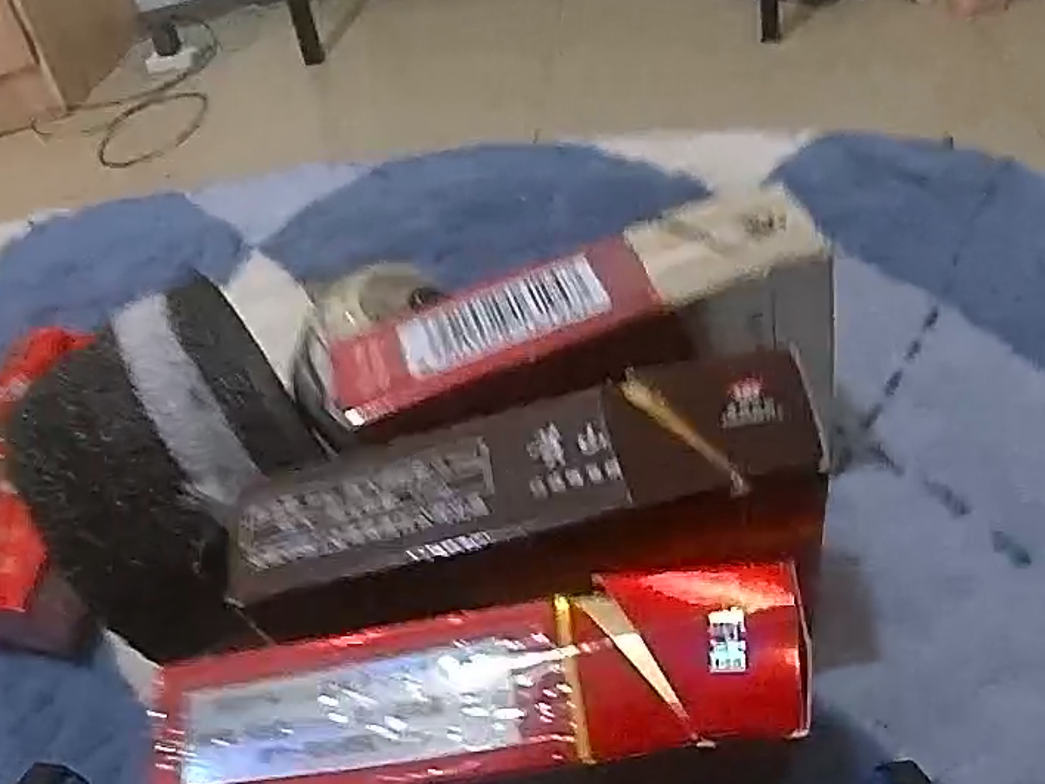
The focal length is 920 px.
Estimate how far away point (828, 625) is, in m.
0.162
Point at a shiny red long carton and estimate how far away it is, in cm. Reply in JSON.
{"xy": [692, 656], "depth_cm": 10.7}
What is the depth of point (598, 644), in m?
0.110
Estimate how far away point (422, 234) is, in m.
0.260
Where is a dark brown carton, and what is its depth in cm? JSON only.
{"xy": [692, 462], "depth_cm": 12.2}
